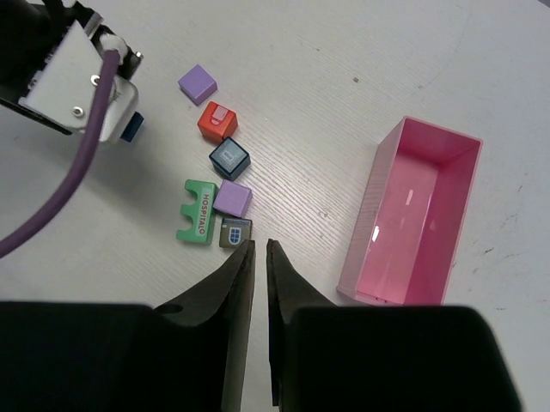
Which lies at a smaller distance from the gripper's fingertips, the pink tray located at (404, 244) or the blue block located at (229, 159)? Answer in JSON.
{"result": "blue block"}

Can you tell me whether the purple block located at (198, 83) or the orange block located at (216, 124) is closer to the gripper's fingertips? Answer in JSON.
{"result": "orange block"}

